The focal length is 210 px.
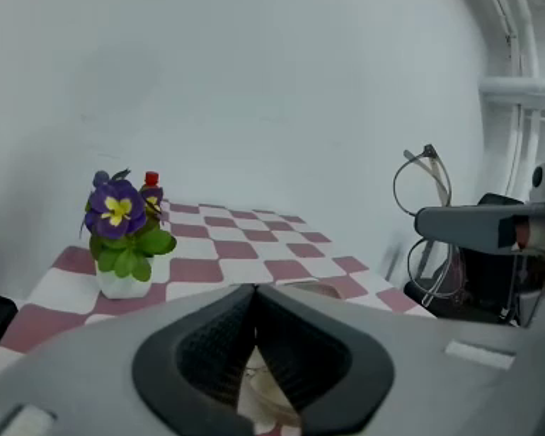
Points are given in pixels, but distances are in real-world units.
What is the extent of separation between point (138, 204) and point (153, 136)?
0.45 meters

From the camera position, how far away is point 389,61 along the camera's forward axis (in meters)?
0.75

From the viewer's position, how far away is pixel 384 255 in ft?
4.03

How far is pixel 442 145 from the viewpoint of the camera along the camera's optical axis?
1149 millimetres

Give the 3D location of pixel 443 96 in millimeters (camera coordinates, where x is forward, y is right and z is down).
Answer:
(1013, 1091, -706)

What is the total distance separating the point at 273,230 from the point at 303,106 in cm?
43.2

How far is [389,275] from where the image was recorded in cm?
136.2

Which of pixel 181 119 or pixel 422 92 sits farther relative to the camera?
pixel 422 92

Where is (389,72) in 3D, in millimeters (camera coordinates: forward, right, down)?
(771, 549, -634)

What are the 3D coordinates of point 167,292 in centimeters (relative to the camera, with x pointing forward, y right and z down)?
(26.5, -13.8, 10.3)

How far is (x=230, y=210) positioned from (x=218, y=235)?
192mm

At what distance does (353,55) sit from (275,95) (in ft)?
1.30

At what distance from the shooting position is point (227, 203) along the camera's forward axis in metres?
0.68

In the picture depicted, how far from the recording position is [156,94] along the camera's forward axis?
1.557 feet

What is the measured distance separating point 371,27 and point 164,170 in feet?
3.29

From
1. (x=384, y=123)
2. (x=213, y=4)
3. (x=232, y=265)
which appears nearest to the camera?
(x=232, y=265)

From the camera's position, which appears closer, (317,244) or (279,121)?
(317,244)

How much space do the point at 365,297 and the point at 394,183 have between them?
0.84 meters

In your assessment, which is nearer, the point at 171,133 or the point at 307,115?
the point at 171,133

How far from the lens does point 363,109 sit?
0.78 meters

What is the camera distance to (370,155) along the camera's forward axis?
0.88 metres

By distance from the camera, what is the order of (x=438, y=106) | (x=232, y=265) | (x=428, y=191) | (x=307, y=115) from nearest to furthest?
(x=232, y=265) < (x=307, y=115) < (x=438, y=106) < (x=428, y=191)

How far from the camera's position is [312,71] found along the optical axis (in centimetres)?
63.0
